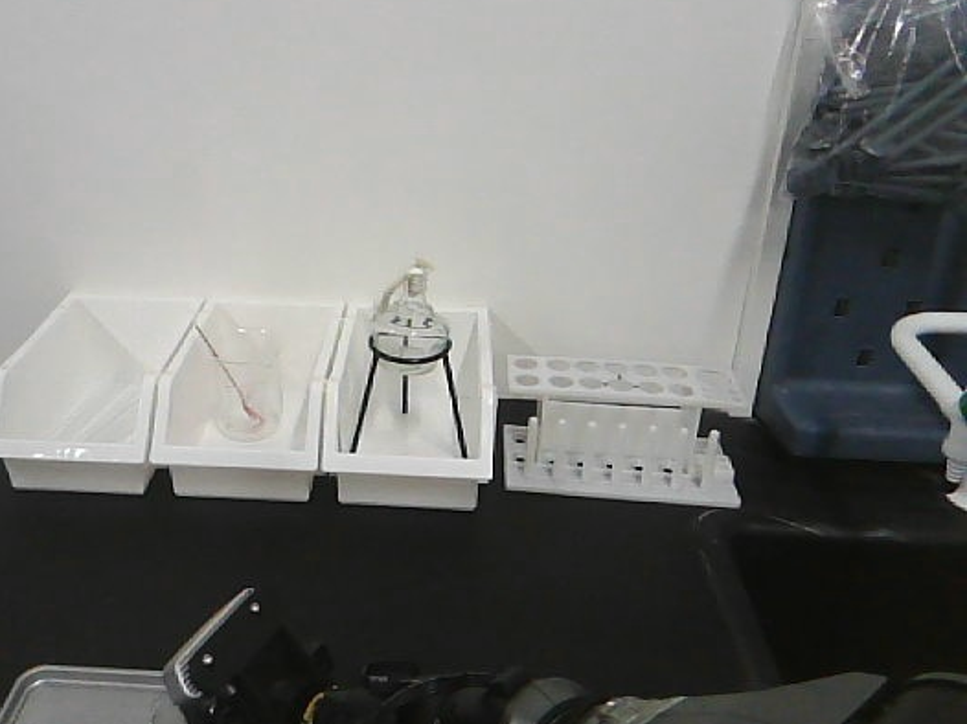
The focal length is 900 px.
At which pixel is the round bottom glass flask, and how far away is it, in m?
(410, 337), 0.904 m
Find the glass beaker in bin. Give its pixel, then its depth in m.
(249, 361), 1.015 m
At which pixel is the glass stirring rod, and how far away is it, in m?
(250, 410), 0.966 m
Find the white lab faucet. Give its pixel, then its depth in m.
(909, 329), 0.772 m
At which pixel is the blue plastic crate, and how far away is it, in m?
(874, 237), 0.893 m
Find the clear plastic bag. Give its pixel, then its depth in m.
(885, 118), 0.790 m
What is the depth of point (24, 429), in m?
0.887
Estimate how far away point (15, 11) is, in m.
0.908
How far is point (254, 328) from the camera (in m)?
1.005
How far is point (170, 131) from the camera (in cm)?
93.7
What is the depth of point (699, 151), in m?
0.903
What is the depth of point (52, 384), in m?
0.951
